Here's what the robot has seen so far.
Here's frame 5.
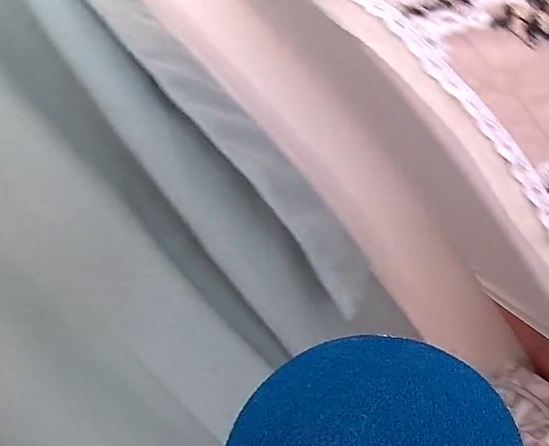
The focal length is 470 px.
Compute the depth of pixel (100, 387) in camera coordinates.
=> approximately 445 mm
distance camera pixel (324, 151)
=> approximately 472 mm
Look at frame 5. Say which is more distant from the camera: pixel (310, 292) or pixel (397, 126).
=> pixel (310, 292)
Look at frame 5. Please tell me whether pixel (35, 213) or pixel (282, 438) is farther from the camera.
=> pixel (35, 213)
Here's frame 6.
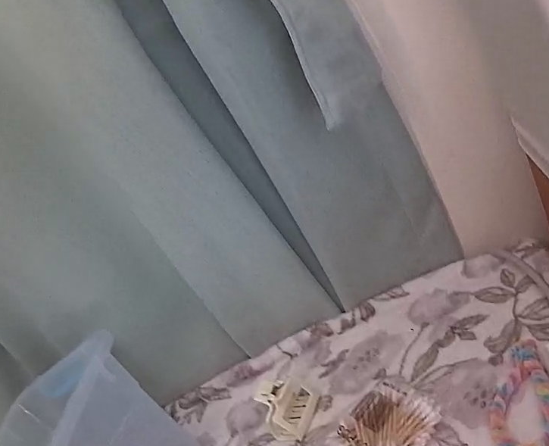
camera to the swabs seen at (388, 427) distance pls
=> approximately 279 mm
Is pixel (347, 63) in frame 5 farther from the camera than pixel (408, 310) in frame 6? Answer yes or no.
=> no
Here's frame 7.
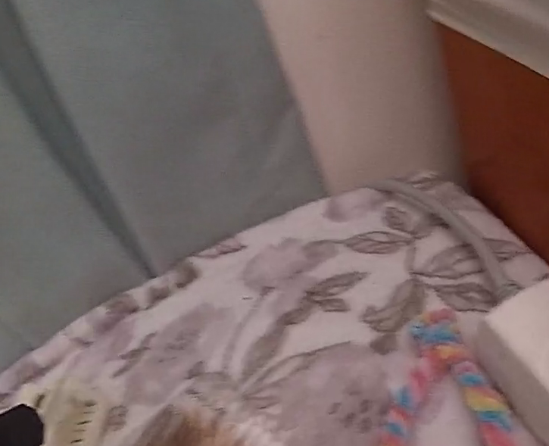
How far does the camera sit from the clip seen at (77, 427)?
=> approximately 242 mm
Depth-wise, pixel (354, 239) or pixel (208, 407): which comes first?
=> pixel (208, 407)
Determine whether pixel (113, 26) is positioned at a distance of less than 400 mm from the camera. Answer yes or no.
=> yes
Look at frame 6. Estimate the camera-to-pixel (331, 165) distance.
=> approximately 375 mm
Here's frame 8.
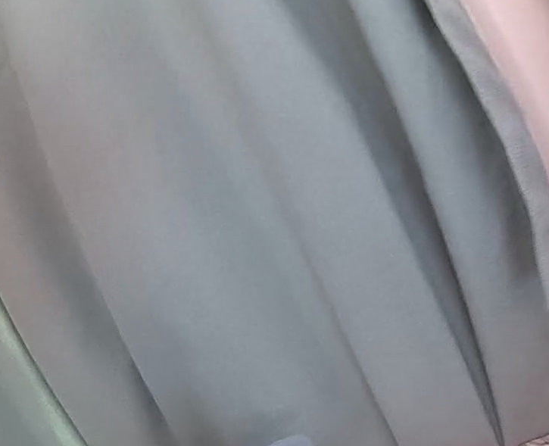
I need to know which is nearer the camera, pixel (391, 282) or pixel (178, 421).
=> pixel (391, 282)
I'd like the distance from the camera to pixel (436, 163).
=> approximately 362 mm
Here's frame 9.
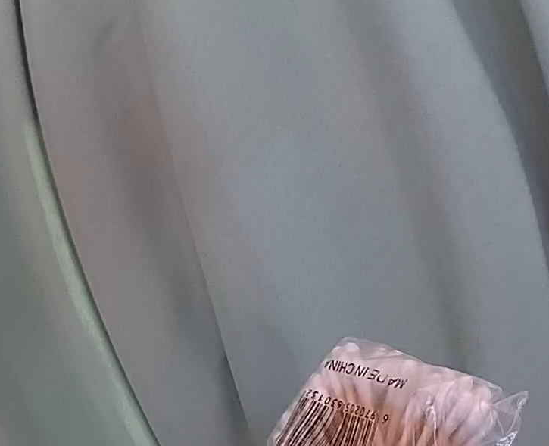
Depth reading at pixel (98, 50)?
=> approximately 499 mm
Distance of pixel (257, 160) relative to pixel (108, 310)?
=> approximately 235 mm
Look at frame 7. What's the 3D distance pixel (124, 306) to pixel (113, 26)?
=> approximately 182 mm
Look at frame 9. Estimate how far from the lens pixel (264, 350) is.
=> approximately 447 mm
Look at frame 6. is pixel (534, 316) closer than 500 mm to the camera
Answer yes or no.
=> yes
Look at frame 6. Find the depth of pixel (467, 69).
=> approximately 353 mm
